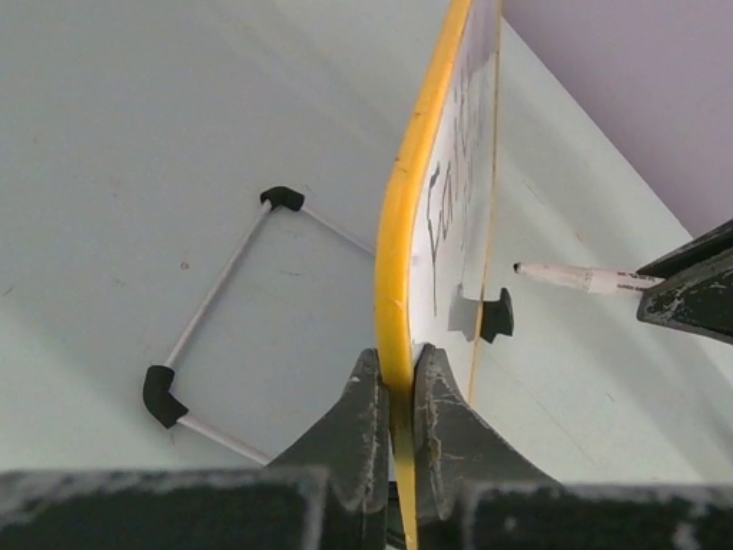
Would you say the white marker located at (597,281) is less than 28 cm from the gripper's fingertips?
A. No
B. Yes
B
